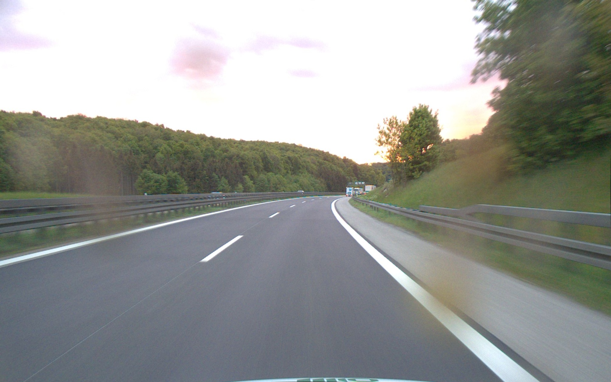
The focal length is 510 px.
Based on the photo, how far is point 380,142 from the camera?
5759 centimetres

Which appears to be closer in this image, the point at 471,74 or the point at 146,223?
the point at 146,223

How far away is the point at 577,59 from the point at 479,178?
10.8 m

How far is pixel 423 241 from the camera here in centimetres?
1620

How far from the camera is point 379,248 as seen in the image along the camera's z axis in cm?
1422

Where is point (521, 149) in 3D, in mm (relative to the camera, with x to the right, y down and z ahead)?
(10448, -1826, 25437)

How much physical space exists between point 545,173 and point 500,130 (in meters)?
3.27

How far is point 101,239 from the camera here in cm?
1525

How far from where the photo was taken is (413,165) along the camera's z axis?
58833 mm

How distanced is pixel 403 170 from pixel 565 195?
139ft

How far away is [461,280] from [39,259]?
8485mm

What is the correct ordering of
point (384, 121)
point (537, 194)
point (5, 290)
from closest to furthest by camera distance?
point (5, 290) → point (537, 194) → point (384, 121)

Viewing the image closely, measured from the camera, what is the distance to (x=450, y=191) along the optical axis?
108ft

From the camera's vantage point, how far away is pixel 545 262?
949 cm

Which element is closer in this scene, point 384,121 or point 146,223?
point 146,223

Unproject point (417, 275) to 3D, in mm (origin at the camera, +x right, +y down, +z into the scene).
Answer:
(2006, 1562, 9594)

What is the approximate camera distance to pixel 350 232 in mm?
19731

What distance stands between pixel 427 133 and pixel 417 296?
171 feet

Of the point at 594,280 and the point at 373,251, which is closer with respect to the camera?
the point at 594,280

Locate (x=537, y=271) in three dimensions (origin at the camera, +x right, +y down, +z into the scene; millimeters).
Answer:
(4137, 1444, 9345)

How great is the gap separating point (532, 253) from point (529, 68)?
1234 cm

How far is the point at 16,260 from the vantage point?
10695 millimetres

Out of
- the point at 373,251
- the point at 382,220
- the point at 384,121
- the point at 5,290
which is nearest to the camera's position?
the point at 5,290
